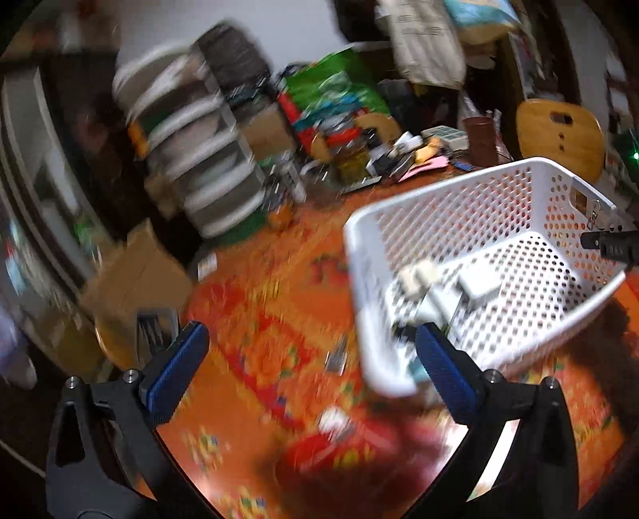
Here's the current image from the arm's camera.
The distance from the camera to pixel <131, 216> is 0.965 m.
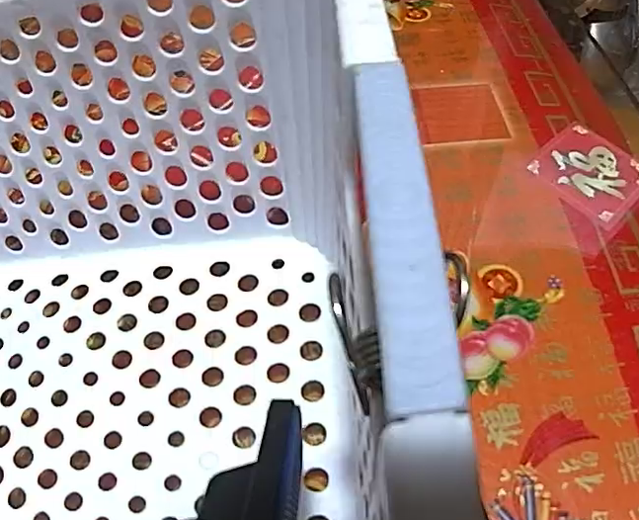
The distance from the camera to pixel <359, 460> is 0.179 m.
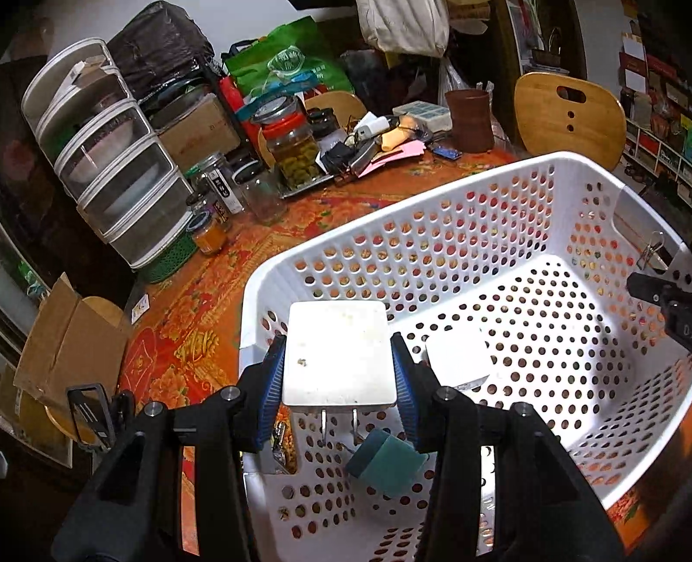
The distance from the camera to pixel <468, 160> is 0.416 m.
